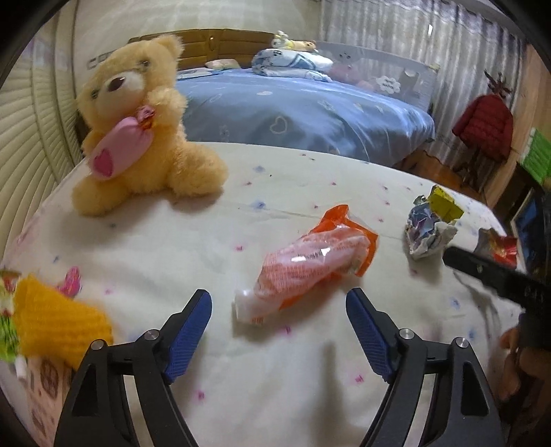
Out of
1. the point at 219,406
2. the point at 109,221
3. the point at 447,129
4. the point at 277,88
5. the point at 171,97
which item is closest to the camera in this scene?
the point at 219,406

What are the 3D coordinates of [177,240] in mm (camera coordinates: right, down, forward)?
(-88, 4, 171)

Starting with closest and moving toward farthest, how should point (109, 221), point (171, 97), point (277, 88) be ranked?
1. point (171, 97)
2. point (109, 221)
3. point (277, 88)

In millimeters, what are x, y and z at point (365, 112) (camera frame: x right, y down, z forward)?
(238, -338, 476)

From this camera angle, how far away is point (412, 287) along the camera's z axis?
0.157 m

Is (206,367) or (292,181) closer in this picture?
(206,367)

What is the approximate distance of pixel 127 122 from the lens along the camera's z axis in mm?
128

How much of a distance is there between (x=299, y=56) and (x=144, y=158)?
1.610m

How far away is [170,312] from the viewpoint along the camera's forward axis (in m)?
0.128

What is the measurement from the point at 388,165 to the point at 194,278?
2.398 ft

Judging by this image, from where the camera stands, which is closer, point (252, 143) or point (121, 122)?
point (121, 122)

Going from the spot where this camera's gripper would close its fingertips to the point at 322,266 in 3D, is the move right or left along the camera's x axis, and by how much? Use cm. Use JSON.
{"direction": "right", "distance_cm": 2.6}

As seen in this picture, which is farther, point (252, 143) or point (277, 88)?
point (277, 88)

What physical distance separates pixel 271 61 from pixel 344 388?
1.746 meters

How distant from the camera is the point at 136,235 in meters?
0.169

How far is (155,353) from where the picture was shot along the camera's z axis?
6.2cm

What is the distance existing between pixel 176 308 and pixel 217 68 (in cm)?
217.5

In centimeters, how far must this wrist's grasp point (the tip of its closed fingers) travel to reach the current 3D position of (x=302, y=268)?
2.5

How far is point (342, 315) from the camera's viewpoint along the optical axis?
0.455 ft

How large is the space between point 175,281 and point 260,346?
7.9cm

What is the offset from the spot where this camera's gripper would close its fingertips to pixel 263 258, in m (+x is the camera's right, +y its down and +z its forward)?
(-0.011, -0.017, 0.037)

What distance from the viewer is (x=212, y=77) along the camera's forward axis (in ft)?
3.858

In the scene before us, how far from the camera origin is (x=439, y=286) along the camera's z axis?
159mm

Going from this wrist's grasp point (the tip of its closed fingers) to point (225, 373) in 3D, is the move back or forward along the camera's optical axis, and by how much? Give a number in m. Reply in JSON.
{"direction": "back", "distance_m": 0.025}

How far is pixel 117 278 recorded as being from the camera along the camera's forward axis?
137 millimetres

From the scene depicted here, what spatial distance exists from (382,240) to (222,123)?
38.9 centimetres

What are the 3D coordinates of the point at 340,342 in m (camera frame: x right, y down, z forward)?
(0.041, 0.070, 0.125)
